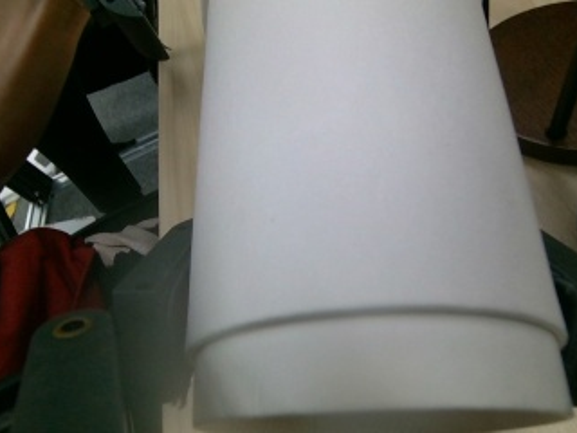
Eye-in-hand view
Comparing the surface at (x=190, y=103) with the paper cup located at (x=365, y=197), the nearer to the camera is the paper cup located at (x=365, y=197).
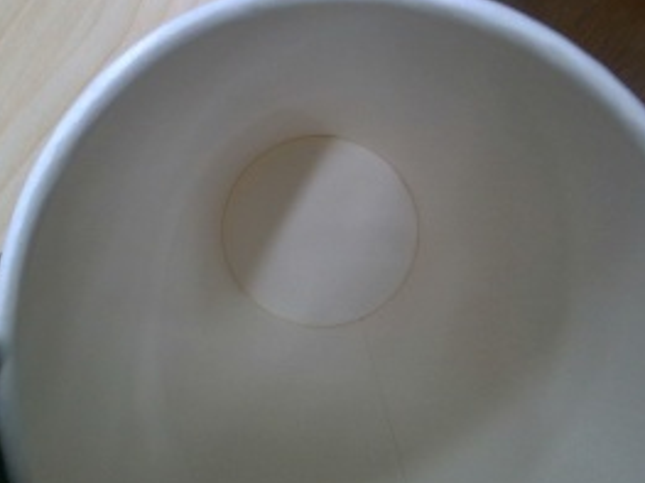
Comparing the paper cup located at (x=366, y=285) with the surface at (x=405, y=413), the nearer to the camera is the surface at (x=405, y=413).
